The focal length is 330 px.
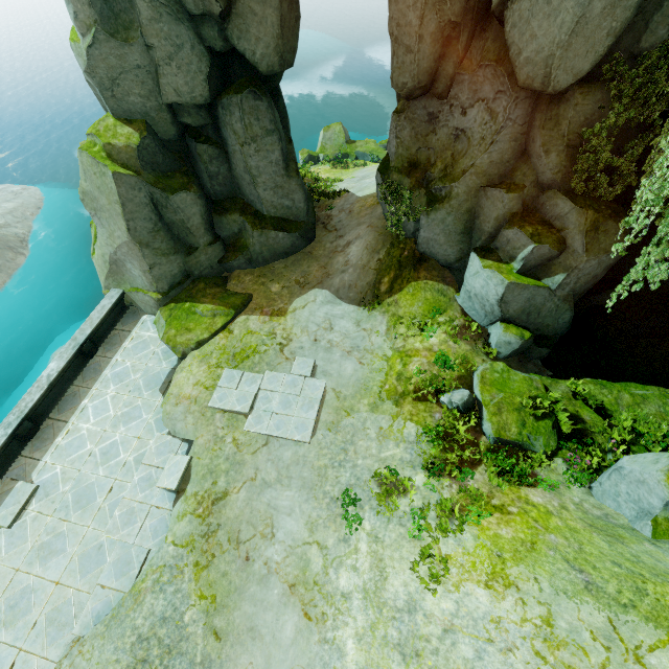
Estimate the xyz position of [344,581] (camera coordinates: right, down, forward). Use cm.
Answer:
(25, 635, 859)

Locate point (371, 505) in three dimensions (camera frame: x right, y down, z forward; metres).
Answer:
(1.09, 5.04, 9.87)

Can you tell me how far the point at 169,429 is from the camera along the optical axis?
12516 mm

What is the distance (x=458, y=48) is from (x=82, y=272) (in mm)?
44993

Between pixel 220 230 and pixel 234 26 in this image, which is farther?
pixel 220 230

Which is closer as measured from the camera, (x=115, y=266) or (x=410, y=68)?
(x=410, y=68)

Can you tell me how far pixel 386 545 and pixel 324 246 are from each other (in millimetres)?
13042

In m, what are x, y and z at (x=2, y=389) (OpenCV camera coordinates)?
(-30.87, 5.10, 31.11)

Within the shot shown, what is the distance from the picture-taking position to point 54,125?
241 feet

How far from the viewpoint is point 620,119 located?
28.1 feet

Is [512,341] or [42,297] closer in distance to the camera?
[512,341]

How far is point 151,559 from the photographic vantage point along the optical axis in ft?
32.9

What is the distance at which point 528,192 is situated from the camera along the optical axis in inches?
402

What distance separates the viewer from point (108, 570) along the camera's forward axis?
9930 mm

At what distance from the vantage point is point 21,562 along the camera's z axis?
34.0 feet

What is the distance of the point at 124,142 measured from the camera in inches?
512

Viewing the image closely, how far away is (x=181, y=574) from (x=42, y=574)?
15.1ft

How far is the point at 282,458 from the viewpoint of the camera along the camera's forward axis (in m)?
11.1

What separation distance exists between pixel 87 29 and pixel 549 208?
15.6 m

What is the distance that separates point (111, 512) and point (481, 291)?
14374mm

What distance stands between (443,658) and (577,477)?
19.3 feet

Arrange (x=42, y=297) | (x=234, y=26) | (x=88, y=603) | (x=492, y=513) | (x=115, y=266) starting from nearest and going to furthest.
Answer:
(x=492, y=513) < (x=88, y=603) < (x=234, y=26) < (x=115, y=266) < (x=42, y=297)

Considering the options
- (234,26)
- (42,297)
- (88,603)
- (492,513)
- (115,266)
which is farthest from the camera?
(42,297)
